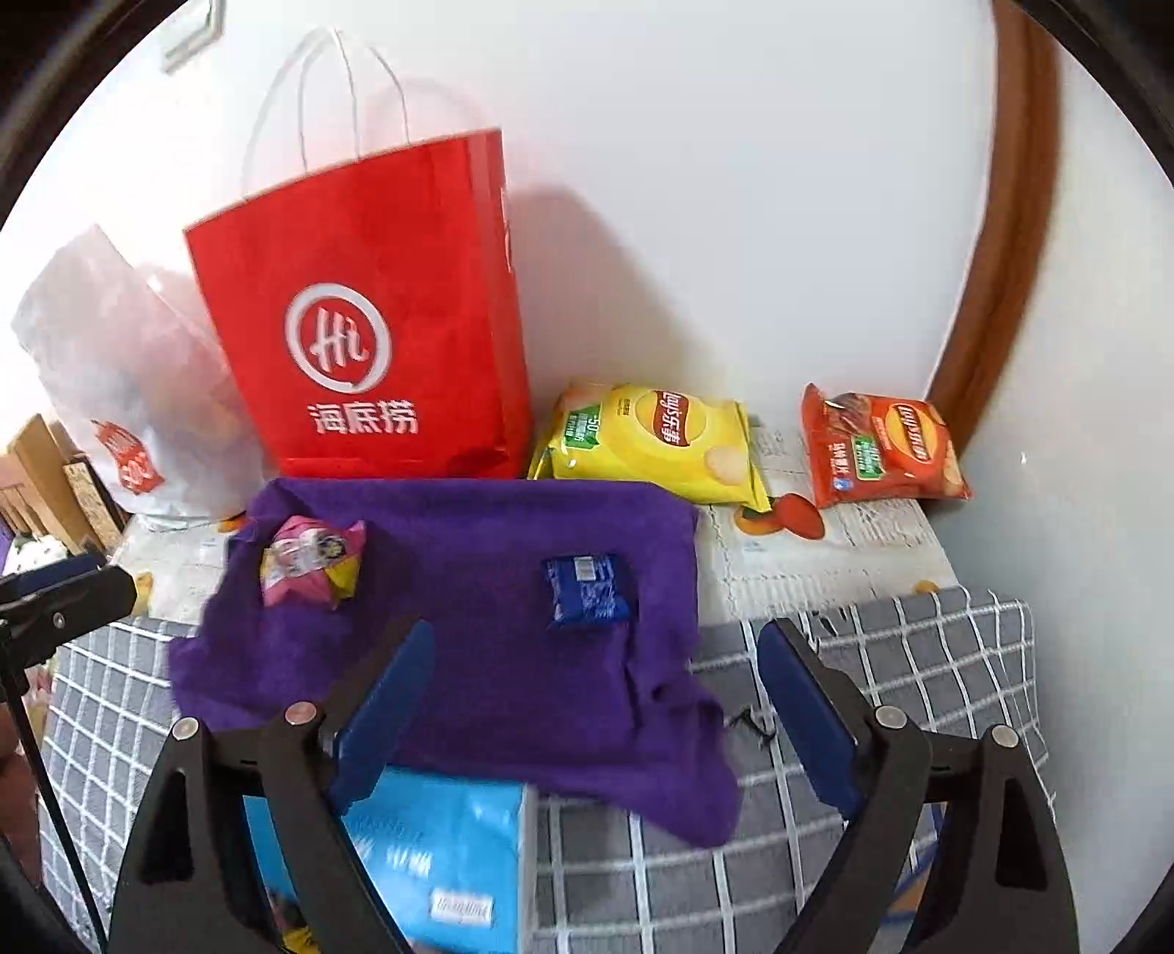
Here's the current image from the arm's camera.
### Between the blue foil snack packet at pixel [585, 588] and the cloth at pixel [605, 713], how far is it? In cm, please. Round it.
8 cm.

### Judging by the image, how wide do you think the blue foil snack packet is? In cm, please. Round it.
4 cm.

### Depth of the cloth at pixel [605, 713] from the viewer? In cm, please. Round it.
23 cm.

